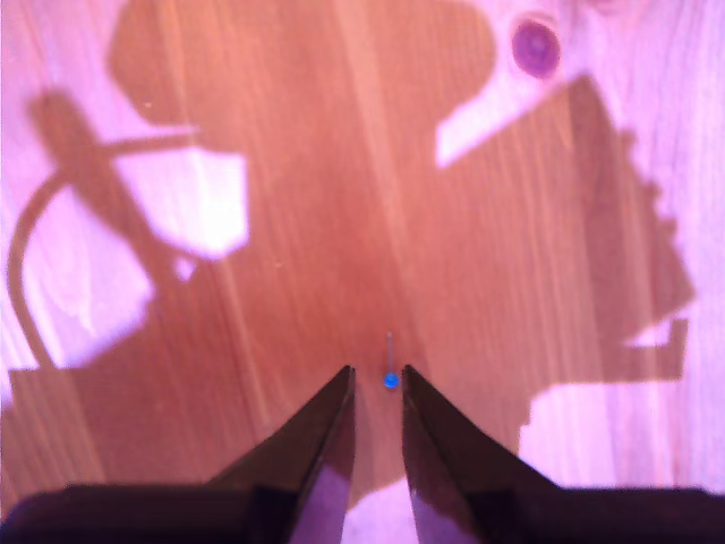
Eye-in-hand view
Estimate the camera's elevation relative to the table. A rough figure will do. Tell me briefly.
The camera is at 132 millimetres.

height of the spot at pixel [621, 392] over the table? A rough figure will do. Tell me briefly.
Its height is 0 millimetres.

